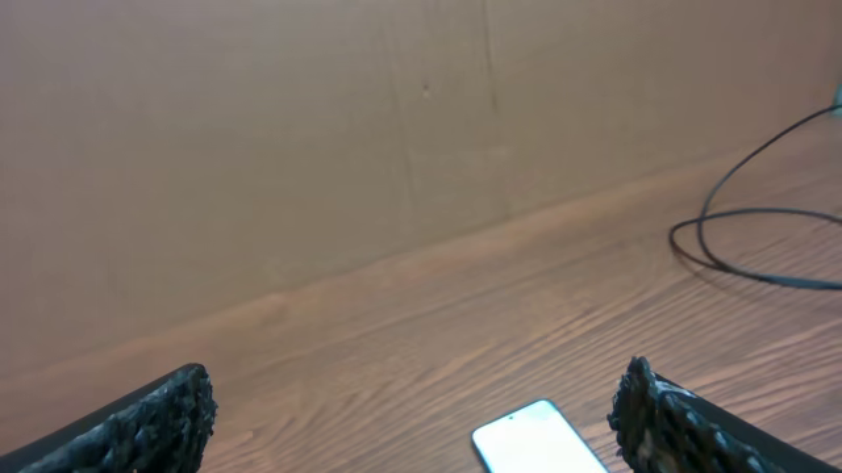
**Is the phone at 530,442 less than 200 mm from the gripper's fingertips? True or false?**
false

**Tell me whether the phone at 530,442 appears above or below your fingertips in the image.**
below

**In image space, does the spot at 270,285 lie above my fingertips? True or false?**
true

